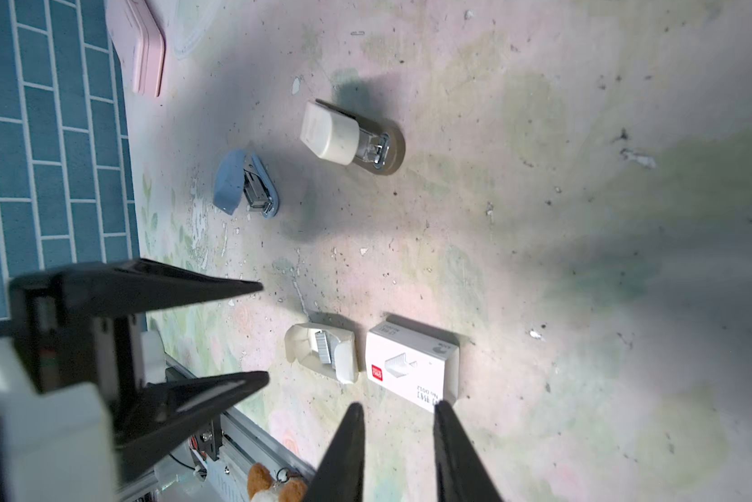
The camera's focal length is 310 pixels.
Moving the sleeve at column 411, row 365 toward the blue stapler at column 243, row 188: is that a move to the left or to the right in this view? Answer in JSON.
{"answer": "left"}
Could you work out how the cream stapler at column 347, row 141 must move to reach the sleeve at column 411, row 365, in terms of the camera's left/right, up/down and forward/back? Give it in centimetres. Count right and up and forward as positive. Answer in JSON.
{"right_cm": 3.2, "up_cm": -10.9, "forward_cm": 1.6}
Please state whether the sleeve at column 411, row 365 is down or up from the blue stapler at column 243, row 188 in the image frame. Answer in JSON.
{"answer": "down"}
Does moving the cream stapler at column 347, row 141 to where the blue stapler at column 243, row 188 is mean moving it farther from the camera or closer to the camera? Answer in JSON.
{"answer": "farther"}
